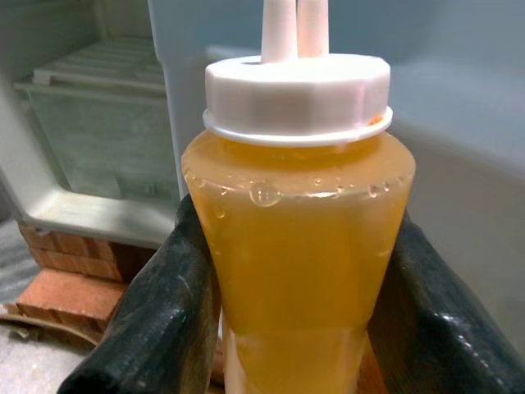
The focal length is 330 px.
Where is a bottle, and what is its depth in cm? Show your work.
Position in the image: (299, 237)
Opposite edges: (191, 197), (408, 197)
Size in pixels = 408 - 191 = 217 px
True size ≈ 4.1 cm
Depth = focal length * true size / size in pixels = 330 * 4.1 / 217 = 6.2 cm
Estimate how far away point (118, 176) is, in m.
0.621
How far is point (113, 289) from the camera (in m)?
0.694
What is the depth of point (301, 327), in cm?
6.9
